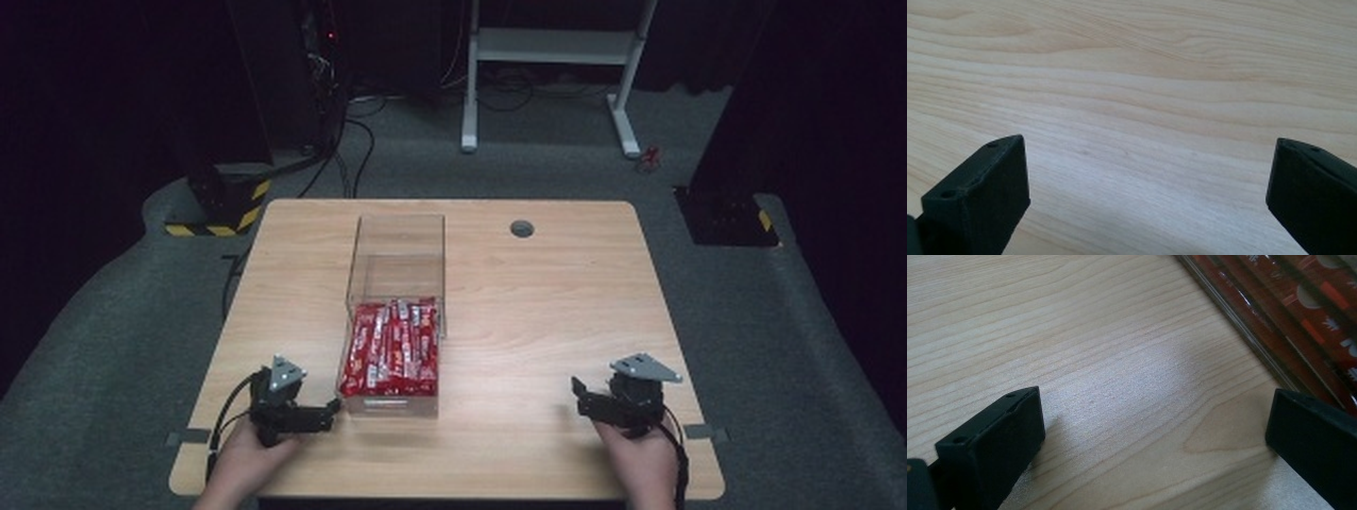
Q: From the camera, how far is the spot at x=1243, y=131, in cm?
A: 16.1 cm
Q: From the camera, how far is the spot at x=1001, y=171, in cm?
A: 7.7 cm
Q: From the camera, how far is the spot at x=1035, y=133, in cm?
A: 15.5 cm
Q: From the camera, how far is the spot at x=1007, y=185, in cm?
A: 7.9 cm
Q: From the camera, how far is the spot at x=1249, y=248, in cm?
A: 12.6 cm
Q: From the camera, how far is the spot at x=1309, y=69, in cm?
A: 18.9 cm
Q: Compute the depth of the spot at x=972, y=185 in camera coordinates. Give it in cm.
A: 6.5 cm
